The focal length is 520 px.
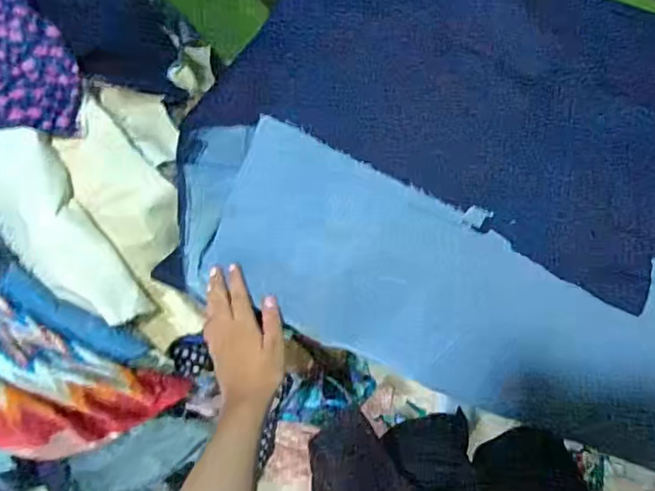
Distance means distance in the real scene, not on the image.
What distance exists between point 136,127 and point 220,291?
0.314 m

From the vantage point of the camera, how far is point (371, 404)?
1246 millimetres

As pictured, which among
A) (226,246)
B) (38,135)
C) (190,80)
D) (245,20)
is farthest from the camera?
(245,20)

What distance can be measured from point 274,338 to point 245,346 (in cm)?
2.9

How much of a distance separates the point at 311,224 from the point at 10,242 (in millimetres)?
357

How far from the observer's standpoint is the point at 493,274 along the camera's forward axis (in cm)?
56.3

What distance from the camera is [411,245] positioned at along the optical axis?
58.6 centimetres

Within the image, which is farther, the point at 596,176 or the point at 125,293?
the point at 125,293

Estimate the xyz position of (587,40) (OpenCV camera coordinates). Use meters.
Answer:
(0.322, -0.253, 0.571)

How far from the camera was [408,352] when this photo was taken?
0.595 metres

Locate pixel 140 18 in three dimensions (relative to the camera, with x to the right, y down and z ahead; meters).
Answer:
(-0.292, -0.372, 0.880)

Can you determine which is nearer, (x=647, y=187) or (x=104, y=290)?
(x=647, y=187)

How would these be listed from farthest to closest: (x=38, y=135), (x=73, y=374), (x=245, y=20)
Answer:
(x=245, y=20), (x=73, y=374), (x=38, y=135)

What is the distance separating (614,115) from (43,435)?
2.896ft

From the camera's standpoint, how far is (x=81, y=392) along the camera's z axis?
2.706 feet

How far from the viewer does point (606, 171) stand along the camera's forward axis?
1.744ft

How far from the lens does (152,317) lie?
2.663 feet

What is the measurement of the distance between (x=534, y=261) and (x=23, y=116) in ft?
2.053

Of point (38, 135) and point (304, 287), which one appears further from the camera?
point (38, 135)

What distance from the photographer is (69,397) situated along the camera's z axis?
0.821 m

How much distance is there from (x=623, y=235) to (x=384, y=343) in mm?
293

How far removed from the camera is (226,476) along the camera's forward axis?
1.597 feet

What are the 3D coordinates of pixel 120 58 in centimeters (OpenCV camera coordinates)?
(-30.5, -29.2, 84.6)
